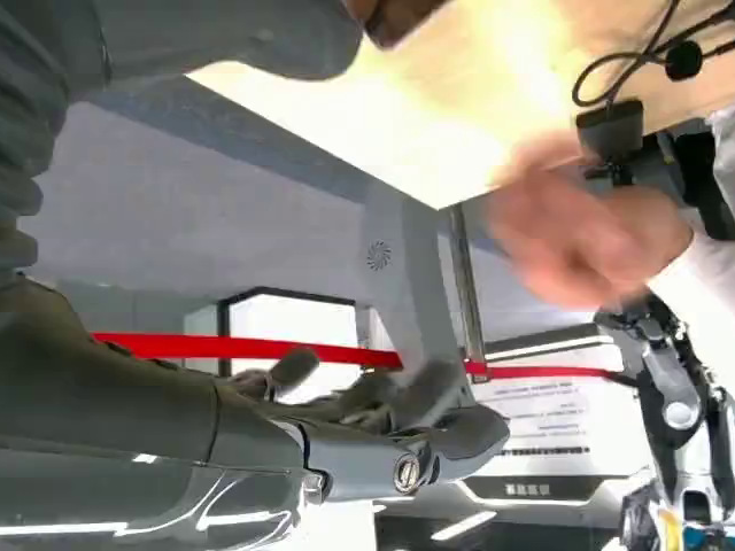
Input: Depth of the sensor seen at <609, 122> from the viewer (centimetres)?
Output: around 41.5 cm
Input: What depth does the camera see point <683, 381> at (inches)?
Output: around 62.5 in
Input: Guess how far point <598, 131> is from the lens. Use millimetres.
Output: around 428 mm
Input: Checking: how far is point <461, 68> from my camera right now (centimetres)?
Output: around 35.5 cm
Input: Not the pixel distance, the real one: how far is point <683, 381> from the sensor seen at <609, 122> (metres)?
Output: around 1.509 m
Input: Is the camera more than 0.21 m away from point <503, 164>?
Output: yes
